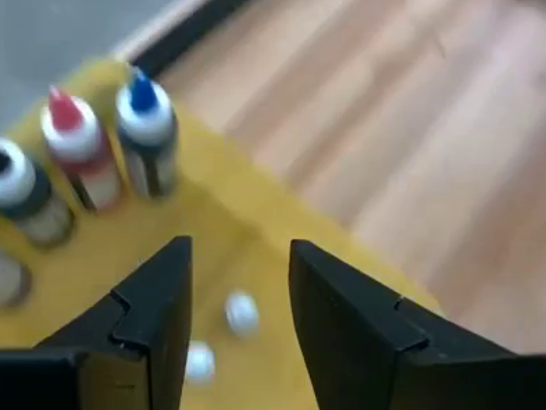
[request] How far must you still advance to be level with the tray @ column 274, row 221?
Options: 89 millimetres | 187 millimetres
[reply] 187 millimetres
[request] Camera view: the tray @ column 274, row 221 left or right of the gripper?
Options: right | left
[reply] right
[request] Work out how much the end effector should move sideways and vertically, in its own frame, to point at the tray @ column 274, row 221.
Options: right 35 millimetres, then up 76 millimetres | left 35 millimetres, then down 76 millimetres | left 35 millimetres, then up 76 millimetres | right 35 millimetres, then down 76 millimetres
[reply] right 35 millimetres, then down 76 millimetres
